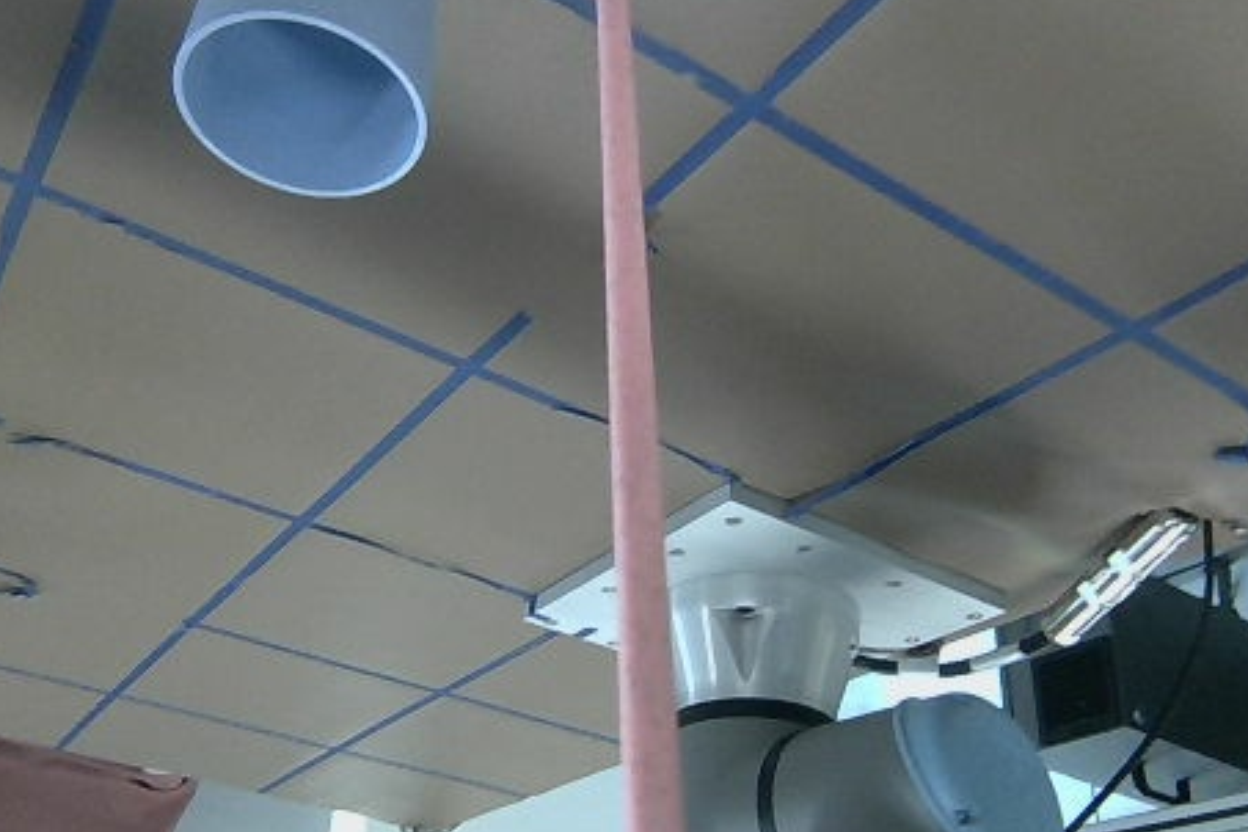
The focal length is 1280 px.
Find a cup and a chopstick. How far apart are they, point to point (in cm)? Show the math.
Cup: at (318, 56), depth ≈ 44.0 cm
Chopstick: at (624, 400), depth ≈ 18.5 cm
Difference across the image ≈ 16.8 cm
Depth difference = 44.0 - 18.5 = 25.5 cm
Straight-line distance = √(difference across the image² + depth difference²) = √(16.8² + 25.5²) = 30.5 cm
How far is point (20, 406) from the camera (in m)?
0.777
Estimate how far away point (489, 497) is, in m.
0.836
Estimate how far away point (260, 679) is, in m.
1.179
